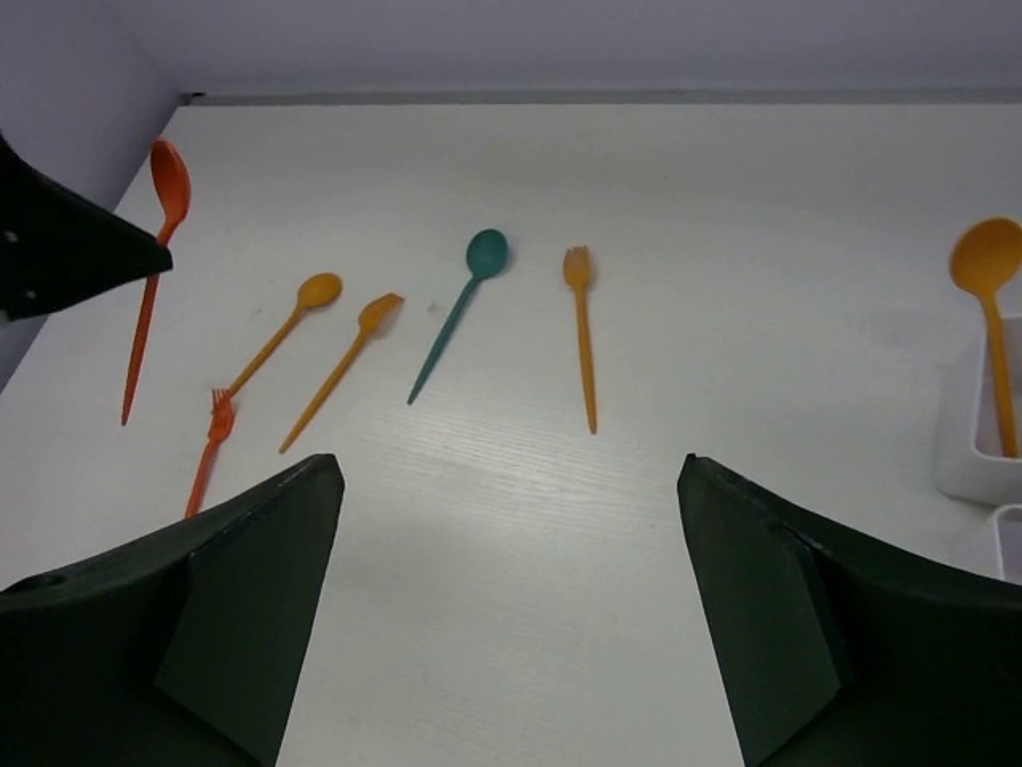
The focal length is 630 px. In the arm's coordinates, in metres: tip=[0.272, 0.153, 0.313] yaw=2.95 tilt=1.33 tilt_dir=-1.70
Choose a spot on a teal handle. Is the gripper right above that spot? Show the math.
Teal handle: pixel (444, 334)
Where the gripper would land: (630, 618)
Error right in the picture: about -0.141 m
Error up in the picture: about 0.239 m
Picture right, in the arm's axes = (cos(yaw), sin(yaw)) = (cos(2.95), sin(2.95)) = (-0.982, 0.190)
Picture up, in the arm's axes = (-sin(yaw), cos(yaw)) = (-0.190, -0.982)
Move = error right * picture right + error up * picture up = -0.141 * (-0.982, 0.190) + 0.239 * (-0.190, -0.982) = (0.093, -0.261) m
New position = tip + move = (0.272, 0.153) + (0.093, -0.261) = (0.365, -0.108) m
Distance to move = sqrt(0.093^2 + (-0.261)^2) = 0.277 m
Lined up (within 0.02 m)? 0.277 >= 0.02, so no
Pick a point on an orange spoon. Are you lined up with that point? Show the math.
Orange spoon: pixel (168, 168)
Where the gripper would land: (630, 618)
Error right in the picture: about -0.192 m
Error up in the picture: about 0.193 m
Picture right, in the arm's axes = (cos(yaw), sin(yaw)) = (cos(2.95), sin(2.95)) = (-0.982, 0.190)
Picture up, in the arm's axes = (-sin(yaw), cos(yaw)) = (-0.190, -0.982)
Move = error right * picture right + error up * picture up = -0.192 * (-0.982, 0.190) + 0.193 * (-0.190, -0.982) = (0.152, -0.226) m
New position = tip + move = (0.272, 0.153) + (0.152, -0.226) = (0.424, -0.073) m
Distance to move = sqrt(0.152^2 + (-0.226)^2) = 0.272 m
Lined up (within 0.02 m)? 0.272 >= 0.02, so no
